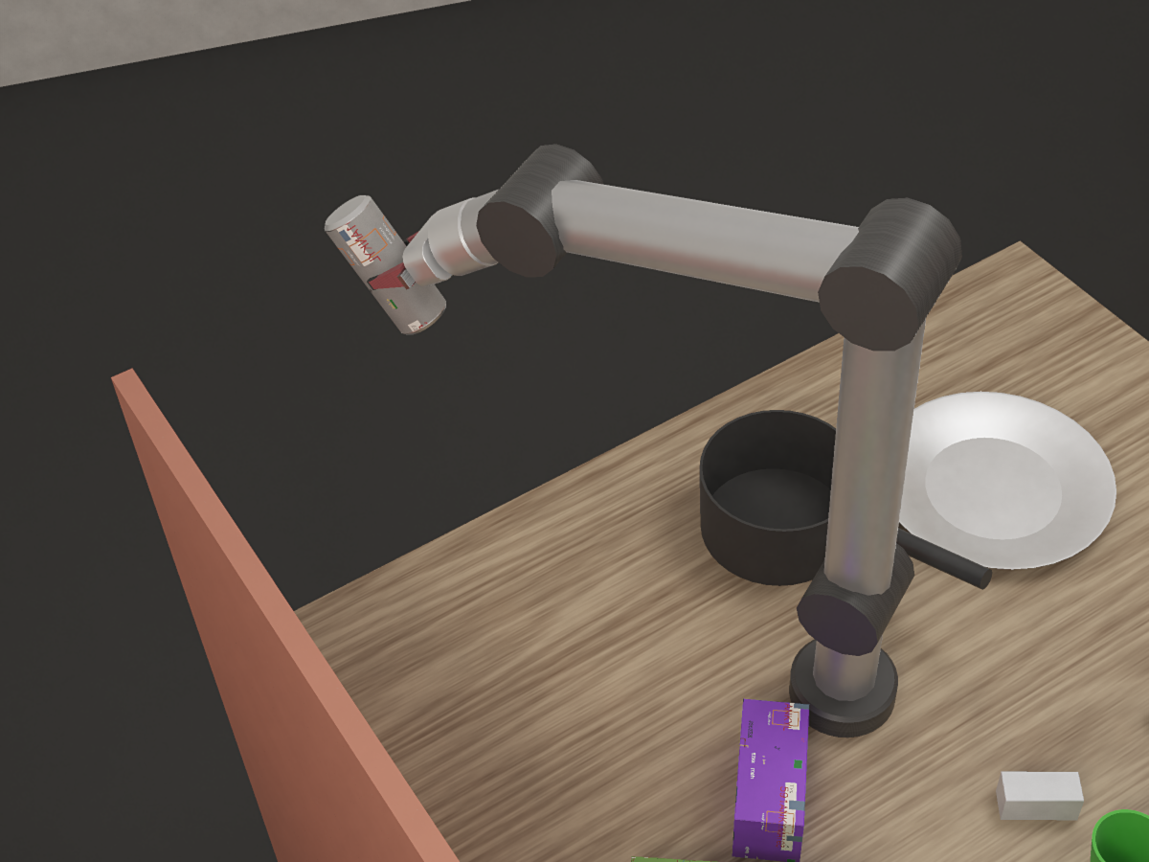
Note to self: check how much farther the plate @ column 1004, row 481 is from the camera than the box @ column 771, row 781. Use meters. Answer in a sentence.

I'd say 0.32 m.

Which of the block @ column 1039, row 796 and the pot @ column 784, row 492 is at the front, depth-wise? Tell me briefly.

Closer: the block

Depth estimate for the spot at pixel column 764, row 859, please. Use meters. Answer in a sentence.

I'd say 1.59 m.

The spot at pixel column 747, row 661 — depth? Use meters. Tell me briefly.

Looks like 1.74 m.

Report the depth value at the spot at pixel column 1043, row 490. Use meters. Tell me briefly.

Approximately 1.87 m.

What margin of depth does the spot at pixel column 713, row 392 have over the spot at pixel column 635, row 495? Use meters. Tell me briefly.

0.98 m more distance.

